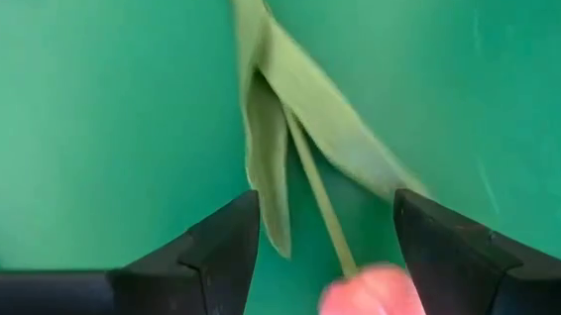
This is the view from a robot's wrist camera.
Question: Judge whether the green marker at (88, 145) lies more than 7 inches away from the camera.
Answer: I don't see any green marker in this image.

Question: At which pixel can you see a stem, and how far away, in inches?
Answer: (322, 203), 4.5 inches

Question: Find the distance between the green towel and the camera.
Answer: This image doesn't seem to have a green towel in it.

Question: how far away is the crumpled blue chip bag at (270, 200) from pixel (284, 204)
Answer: No crumpled blue chip bag in view, so I can't say.

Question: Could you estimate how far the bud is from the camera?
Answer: 4.1 inches.

